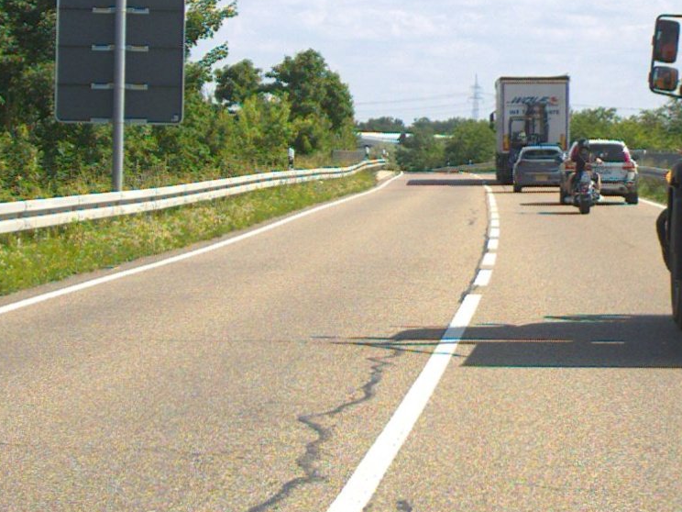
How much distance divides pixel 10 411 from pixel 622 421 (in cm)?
328

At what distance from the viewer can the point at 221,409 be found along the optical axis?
1714 cm

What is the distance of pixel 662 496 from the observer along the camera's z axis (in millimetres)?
13336

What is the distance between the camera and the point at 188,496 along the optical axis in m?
13.2

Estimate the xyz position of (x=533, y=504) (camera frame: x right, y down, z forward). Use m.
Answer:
(0.80, 1.02, 13.03)

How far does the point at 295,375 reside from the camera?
1971 cm

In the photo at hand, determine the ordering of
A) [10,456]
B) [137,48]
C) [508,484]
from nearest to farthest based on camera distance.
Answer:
[508,484] → [10,456] → [137,48]

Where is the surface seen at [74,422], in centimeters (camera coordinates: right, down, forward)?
(-139, 86, 1636)

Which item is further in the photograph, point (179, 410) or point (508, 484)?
point (179, 410)

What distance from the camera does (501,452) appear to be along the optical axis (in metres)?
15.1

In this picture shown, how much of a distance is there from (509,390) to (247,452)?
13.0 feet

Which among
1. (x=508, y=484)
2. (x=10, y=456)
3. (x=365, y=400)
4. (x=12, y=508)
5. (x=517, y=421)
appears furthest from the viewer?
(x=365, y=400)

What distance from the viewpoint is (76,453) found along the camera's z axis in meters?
14.8

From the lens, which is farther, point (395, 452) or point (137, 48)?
point (137, 48)

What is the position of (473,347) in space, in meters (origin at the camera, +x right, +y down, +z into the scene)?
(0.94, 0.64, 22.46)

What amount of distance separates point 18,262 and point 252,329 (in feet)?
17.2

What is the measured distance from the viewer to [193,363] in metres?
20.5

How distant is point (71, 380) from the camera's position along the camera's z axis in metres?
19.0

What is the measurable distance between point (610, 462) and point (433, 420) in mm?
2111

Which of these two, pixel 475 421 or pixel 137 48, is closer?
pixel 475 421

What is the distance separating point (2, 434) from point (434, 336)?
8.34m

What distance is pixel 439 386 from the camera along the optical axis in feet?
62.1

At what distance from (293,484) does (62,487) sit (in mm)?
1007
